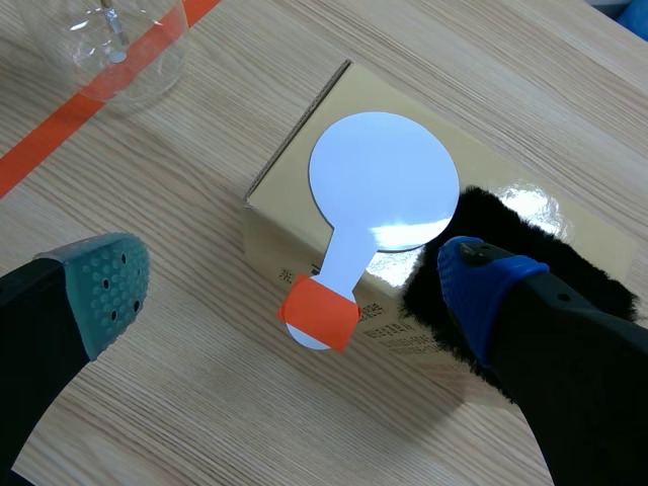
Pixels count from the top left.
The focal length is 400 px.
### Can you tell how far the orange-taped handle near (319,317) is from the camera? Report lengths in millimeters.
The orange-taped handle near (319,317) sits about 159mm away.

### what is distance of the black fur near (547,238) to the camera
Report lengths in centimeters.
That's 18.0cm.

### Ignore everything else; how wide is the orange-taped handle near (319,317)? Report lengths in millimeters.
About 20mm.

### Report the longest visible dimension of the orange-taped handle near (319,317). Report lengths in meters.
close to 0.030m

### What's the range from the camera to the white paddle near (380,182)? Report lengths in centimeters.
18.1cm or so.

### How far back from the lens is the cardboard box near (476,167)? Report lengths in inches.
7.6in from the camera.

